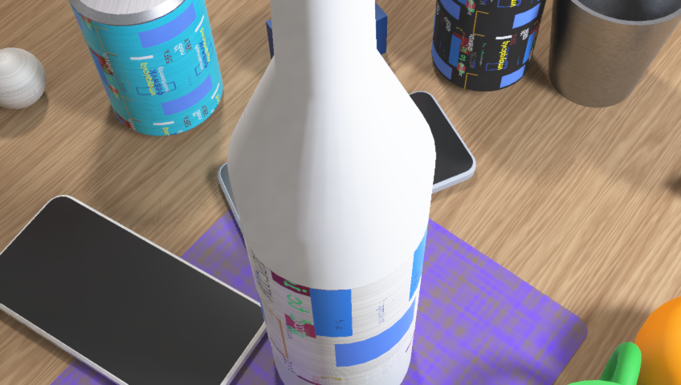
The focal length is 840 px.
Q1. How far back from the lens is the ball located at (20,79)?
A1. 53 cm.

Q2. How far back from the lens is the point at (437,169)?
A2. 51 cm.

Q3. How far back from the lens is the point at (155,134)?
A3. 54 cm.

Q4. How far back from the lens is the point at (99,252)?
A4. 49 cm.

Q5. How far back from the lens is the point at (137,358)?
A5. 45 cm.

Q6. How far back from the lens is the point at (484,64)?
A6. 53 cm.

